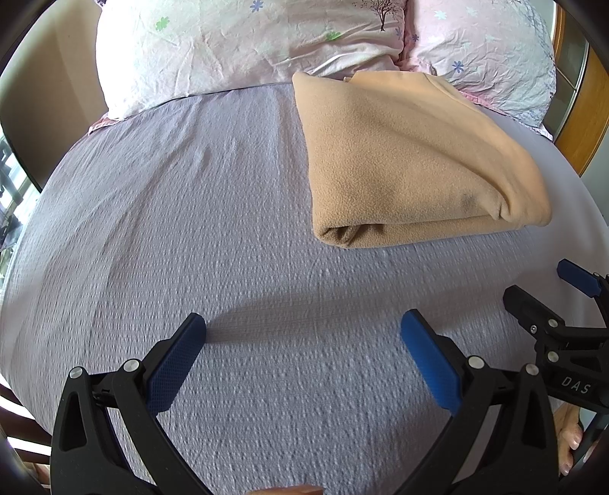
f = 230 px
Input: Which is closer: the spot at 428,125, the spot at 360,184?
Output: spot at 360,184
Input: Where along the depth axis is the spot at 495,210, counting from the camera, in cm? Leave out the unit.
Output: 12
Input: How far does the camera sit from the spot at 310,233, in cm? Leave out the unit.
Output: 15
Input: What is the distance between the camera and the spot at 402,223, in cm? Leave out the unit.
Output: 13
Input: Distance from camera to the spot at 287,115 minus distance to the spot at 372,442: what is it, in cm? Leave out the unit.
Output: 14
Input: Work out how far the spot at 310,233 is from the spot at 495,210. In cm, please. Leave out the unit.
Output: 13
